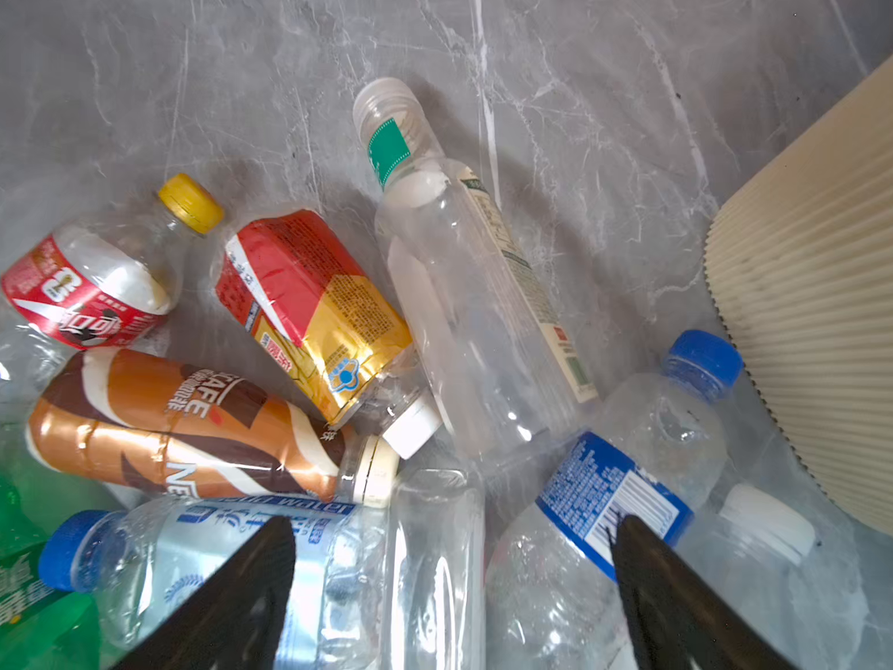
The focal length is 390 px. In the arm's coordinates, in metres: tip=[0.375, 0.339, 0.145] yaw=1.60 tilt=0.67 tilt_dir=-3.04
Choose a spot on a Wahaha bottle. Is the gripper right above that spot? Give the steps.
Wahaha bottle: at (513, 390)
Spot straight below the gripper: (462, 457)
Offset right in the picture: about 0.022 m
Offset up in the picture: about 0.034 m
Picture right, in the arm's axes = (cos(yaw), sin(yaw)) = (cos(1.60), sin(1.60)) = (-0.029, 1.000)
Picture up, in the arm's axes = (-sin(yaw), cos(yaw)) = (-1.000, -0.029)
Move = offset right * picture right + offset up * picture up = 0.022 * (-0.029, 1.000) + 0.034 * (-1.000, -0.029) = (-0.035, 0.021) m
Goal = tip + move = (0.375, 0.339) + (-0.035, 0.021) = (0.340, 0.360) m
Distance to move = sqrt((-0.035)^2 + 0.021^2) = 0.041 m
Lined up (within 0.02 m)? 0.041 >= 0.02, so no
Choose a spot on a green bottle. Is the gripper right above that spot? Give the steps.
Green bottle: at (15, 630)
Spot straight below the gripper: (462, 457)
Offset right in the picture: about -0.199 m
Offset up in the picture: about -0.062 m
Picture right, in the arm's axes = (cos(yaw), sin(yaw)) = (cos(1.60), sin(1.60)) = (-0.029, 1.000)
Picture up, in the arm's axes = (-sin(yaw), cos(yaw)) = (-1.000, -0.029)
Move = offset right * picture right + offset up * picture up = -0.199 * (-0.029, 1.000) + (-0.062) * (-1.000, -0.029) = (0.068, -0.197) m
Goal = tip + move = (0.375, 0.339) + (0.068, -0.197) = (0.443, 0.142) m
Distance to move = sqrt(0.068^2 + (-0.197)^2) = 0.208 m
Lined up (within 0.02 m)? 0.208 >= 0.02, so no
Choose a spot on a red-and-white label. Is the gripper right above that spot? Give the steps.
Red-and-white label: at (57, 299)
Spot straight below the gripper: (462, 457)
Offset right in the picture: about -0.192 m
Offset up in the picture: about 0.076 m
Picture right, in the arm's axes = (cos(yaw), sin(yaw)) = (cos(1.60), sin(1.60)) = (-0.029, 1.000)
Picture up, in the arm's axes = (-sin(yaw), cos(yaw)) = (-1.000, -0.029)
Move = offset right * picture right + offset up * picture up = -0.192 * (-0.029, 1.000) + 0.076 * (-1.000, -0.029) = (-0.070, -0.194) m
Goal = tip + move = (0.375, 0.339) + (-0.070, -0.194) = (0.305, 0.145) m
Distance to move = sqrt((-0.070)^2 + (-0.194)^2) = 0.206 m
Lined up (within 0.02 m)? 0.206 >= 0.02, so no
